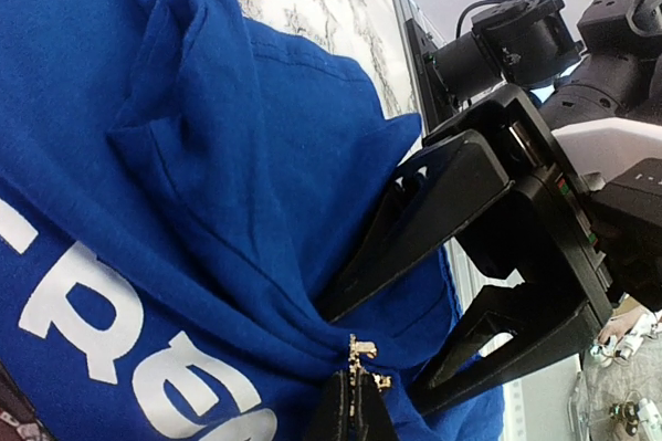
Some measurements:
> To make the centring error on the white lettering at pixel (48, 307) worse, should the camera be rotated right or left?
Right
> If you counted objects on each side of the photo's vertical midline, which side's count, right or left, would leave out the white lettering at pixel (48, 307)?
Right
